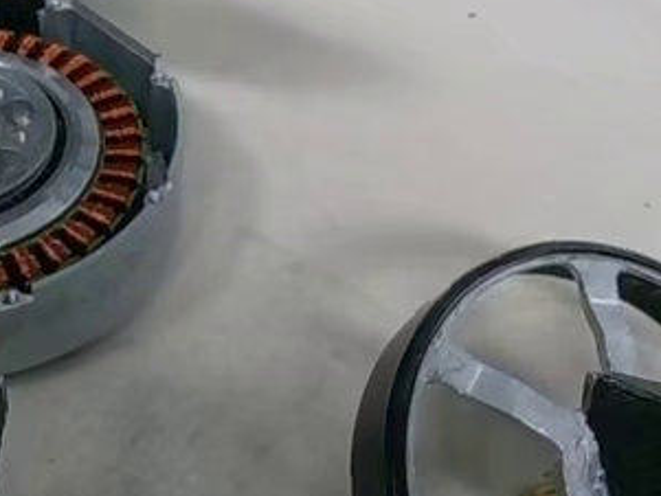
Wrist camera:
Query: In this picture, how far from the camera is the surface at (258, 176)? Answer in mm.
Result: Approx. 202 mm
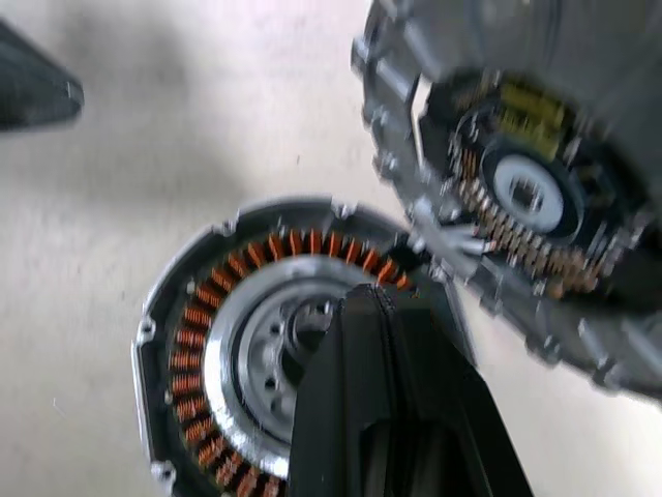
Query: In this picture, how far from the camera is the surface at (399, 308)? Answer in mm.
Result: Approx. 82 mm
